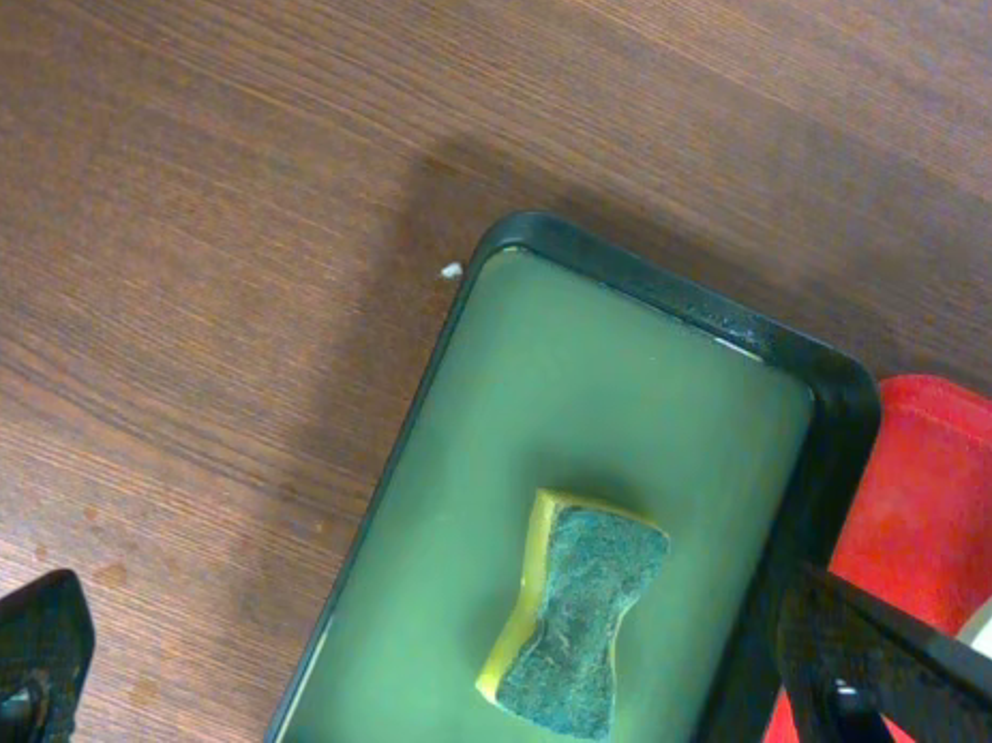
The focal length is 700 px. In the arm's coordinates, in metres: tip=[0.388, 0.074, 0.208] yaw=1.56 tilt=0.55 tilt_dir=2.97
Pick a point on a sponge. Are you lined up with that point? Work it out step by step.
Sponge: at (594, 547)
Where the gripper would land: (389, 479)
Offset right in the picture ≈ 0.085 m
Offset up in the picture ≈ -0.027 m
Picture right, in the arm's axes = (cos(yaw), sin(yaw)) = (cos(1.56), sin(1.56)) = (0.011, 1.000)
Picture up, in the arm's axes = (-sin(yaw), cos(yaw)) = (-1.000, 0.011)
Move = offset right × picture right + offset up × picture up = 0.085 × (0.011, 1.000) + (-0.027) × (-1.000, 0.011) = (0.028, 0.085) m
New position = tip + move = (0.388, 0.074) + (0.028, 0.085) = (0.416, 0.159) m
Length of the move = √(0.028² + 0.085²) = 0.089 m
Lined up (within 0.02 m)? 0.089 ≥ 0.02, so no
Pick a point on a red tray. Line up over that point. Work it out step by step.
Red tray: at (988, 495)
Where the gripper would land: (389, 479)
Offset right in the picture ≈ 0.293 m
Offset up in the picture ≈ -0.009 m
Picture right, in the arm's axes = (cos(yaw), sin(yaw)) = (cos(1.56), sin(1.56)) = (0.011, 1.000)
Picture up, in the arm's axes = (-sin(yaw), cos(yaw)) = (-1.000, 0.011)
Move = offset right × picture right + offset up × picture up = 0.293 × (0.011, 1.000) + (-0.009) × (-1.000, 0.011) = (0.012, 0.293) m
New position = tip + move = (0.388, 0.074) + (0.012, 0.293) = (0.400, 0.367) m
Length of the move = √(0.012² + 0.293²) = 0.293 m
Lined up before the move (within 0.02 m)? 0.293 ≥ 0.02, so no
